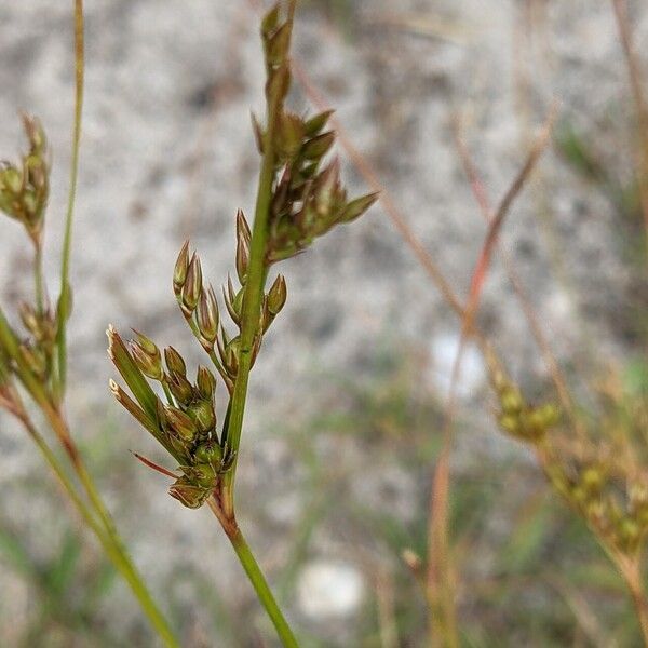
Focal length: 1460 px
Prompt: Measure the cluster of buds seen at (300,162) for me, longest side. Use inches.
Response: 0.5 inches

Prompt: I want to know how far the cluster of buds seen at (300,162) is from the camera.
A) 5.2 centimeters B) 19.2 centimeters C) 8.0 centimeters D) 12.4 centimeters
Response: C

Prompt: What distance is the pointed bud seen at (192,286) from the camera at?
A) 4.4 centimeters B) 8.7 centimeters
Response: B

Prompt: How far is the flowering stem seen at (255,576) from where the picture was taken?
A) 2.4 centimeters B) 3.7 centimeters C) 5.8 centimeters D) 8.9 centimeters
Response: D

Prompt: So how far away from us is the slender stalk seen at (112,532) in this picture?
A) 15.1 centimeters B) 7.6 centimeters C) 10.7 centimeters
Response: C

